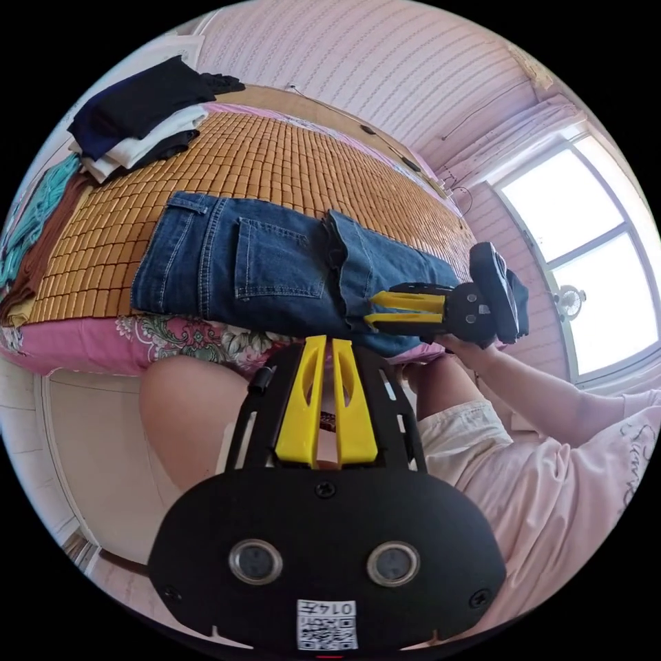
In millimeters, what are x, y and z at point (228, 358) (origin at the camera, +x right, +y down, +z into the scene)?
(-142, 29, 241)

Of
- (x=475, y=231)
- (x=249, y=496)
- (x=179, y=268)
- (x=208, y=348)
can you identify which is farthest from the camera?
(x=475, y=231)

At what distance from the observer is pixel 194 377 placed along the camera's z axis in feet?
0.656

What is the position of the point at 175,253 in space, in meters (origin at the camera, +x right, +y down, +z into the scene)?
(-0.179, -0.094, 0.164)

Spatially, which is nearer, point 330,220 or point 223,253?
point 223,253

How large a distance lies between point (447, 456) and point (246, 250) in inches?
16.11

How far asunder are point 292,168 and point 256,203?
24.4 centimetres

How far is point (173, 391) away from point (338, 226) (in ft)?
1.114

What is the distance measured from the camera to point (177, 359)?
7.80 inches

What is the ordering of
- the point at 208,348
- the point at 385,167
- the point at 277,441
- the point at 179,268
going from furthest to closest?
the point at 385,167 → the point at 208,348 → the point at 179,268 → the point at 277,441

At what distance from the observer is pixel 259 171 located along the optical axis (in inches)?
12.38

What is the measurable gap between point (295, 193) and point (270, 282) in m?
0.268

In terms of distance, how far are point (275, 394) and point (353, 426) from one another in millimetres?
35

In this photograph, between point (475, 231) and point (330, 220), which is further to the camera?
point (475, 231)

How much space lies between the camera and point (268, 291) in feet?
0.718

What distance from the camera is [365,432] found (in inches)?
2.65

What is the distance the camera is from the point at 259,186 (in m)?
0.302

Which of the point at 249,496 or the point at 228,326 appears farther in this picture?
the point at 228,326

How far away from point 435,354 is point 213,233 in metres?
0.561

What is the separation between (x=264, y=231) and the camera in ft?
0.807

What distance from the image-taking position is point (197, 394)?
192 millimetres

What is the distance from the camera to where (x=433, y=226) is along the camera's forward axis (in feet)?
2.179

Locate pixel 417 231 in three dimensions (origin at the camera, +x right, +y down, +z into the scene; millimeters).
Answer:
(288, -360, 564)
